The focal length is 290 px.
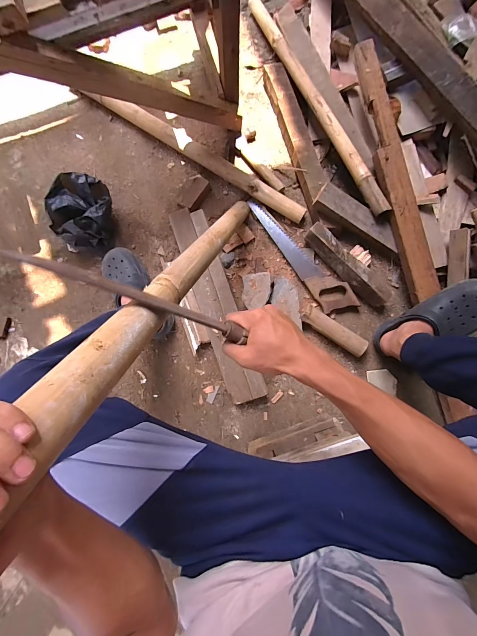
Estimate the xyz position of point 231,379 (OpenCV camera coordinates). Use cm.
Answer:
(-2.0, 16.8, 78.4)

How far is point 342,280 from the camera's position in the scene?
0.80 m

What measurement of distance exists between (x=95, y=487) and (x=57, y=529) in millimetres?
126

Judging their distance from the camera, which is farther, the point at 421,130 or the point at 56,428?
the point at 421,130

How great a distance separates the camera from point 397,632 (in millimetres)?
225

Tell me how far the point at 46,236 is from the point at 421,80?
1.10 meters

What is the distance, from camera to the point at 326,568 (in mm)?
304

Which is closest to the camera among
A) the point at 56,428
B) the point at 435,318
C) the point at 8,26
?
the point at 56,428

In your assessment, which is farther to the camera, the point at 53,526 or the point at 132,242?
the point at 132,242

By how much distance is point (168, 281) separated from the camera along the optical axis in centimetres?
37.9

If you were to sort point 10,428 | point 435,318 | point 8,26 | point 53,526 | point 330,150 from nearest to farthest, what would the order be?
point 10,428 < point 53,526 < point 8,26 < point 435,318 < point 330,150

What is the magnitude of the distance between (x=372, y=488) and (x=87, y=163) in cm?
107.0

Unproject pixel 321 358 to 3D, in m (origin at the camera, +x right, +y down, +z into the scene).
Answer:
(0.100, 0.048, 0.346)

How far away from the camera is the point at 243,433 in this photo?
81.3 cm

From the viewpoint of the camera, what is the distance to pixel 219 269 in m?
0.79

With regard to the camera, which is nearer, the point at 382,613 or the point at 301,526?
the point at 382,613

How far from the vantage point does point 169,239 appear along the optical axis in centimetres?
86.3

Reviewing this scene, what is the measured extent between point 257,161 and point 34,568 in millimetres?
942

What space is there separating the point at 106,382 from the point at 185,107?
2.327ft

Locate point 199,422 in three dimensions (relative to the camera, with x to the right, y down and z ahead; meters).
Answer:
(-0.110, 0.296, 0.824)

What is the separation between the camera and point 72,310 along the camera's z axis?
867mm

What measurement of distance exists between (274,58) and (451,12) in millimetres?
457

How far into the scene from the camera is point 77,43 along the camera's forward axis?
1.756 ft
